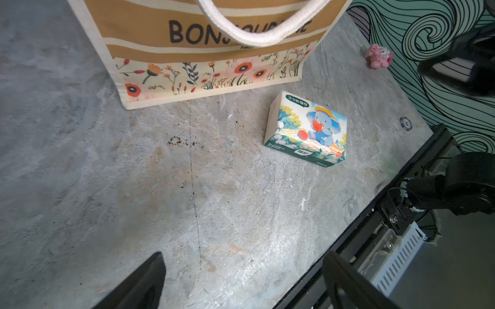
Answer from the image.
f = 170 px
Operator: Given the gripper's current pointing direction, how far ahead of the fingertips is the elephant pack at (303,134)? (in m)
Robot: Still 0.22 m.
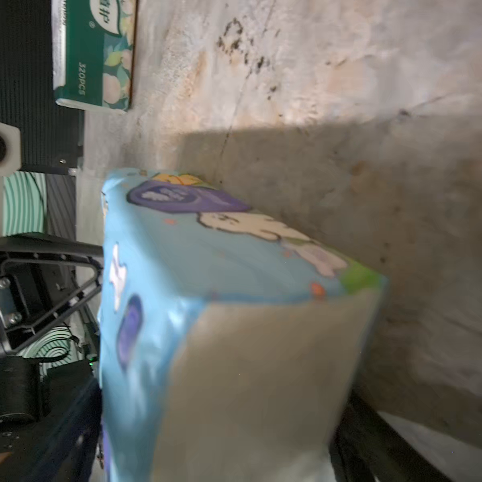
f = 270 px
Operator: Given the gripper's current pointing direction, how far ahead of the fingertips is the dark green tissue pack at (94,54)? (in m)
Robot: Still 0.21 m.
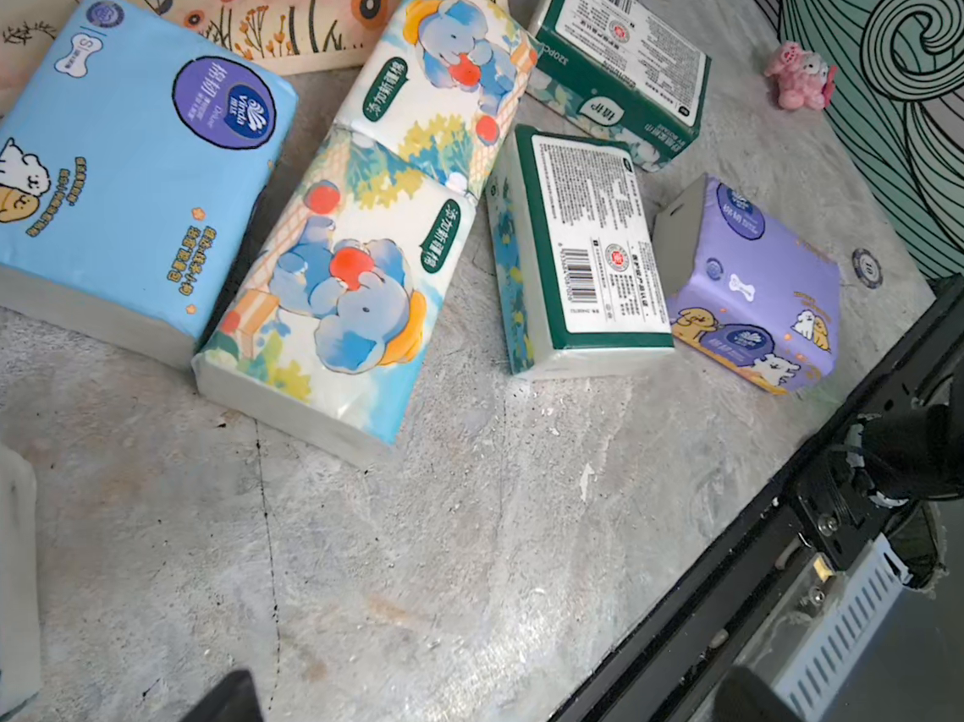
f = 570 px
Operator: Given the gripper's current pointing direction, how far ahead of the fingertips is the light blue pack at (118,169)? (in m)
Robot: Still 0.19 m.
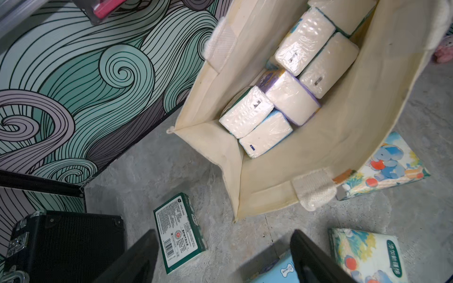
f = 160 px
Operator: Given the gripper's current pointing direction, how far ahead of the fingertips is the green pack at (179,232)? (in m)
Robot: Still 0.18 m.
